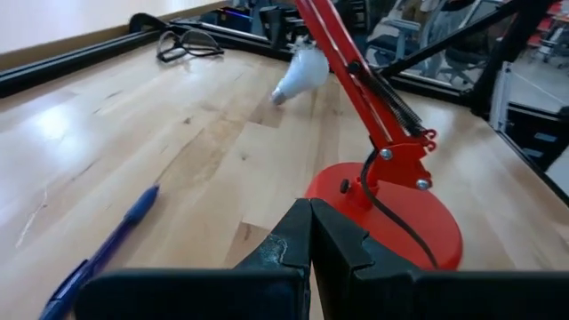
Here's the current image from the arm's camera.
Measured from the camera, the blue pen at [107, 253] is 21 cm away.
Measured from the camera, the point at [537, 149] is 69 cm away.
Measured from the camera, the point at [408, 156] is 22 cm away.
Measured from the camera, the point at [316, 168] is 35 cm away.
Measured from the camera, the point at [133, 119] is 36 cm away.
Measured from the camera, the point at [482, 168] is 44 cm away.
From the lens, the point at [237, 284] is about 3 cm away.
